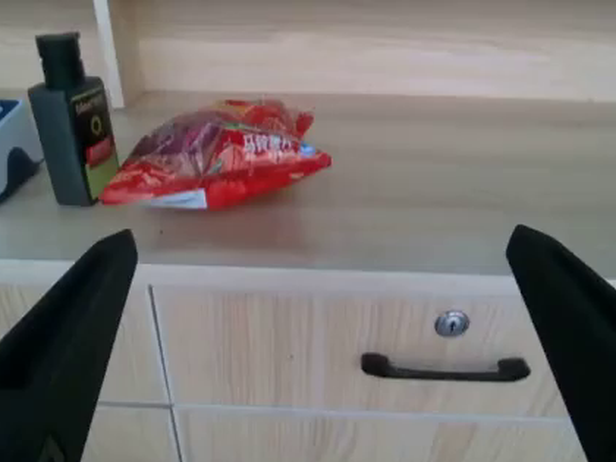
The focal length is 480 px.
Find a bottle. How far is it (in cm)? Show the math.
Pixel: (68, 97)
Edge pixels: (51, 34), (93, 202)
Span in the image = sqrt((93 - 51)^2 + (202 - 34)^2) = 173 px
True span: about 13.0 cm
Depth = focal length * true span / span in the image = 480 * 13.0 / 173 = 36.1 cm
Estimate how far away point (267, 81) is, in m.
0.70
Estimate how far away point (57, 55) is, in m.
0.35
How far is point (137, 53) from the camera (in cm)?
70.5
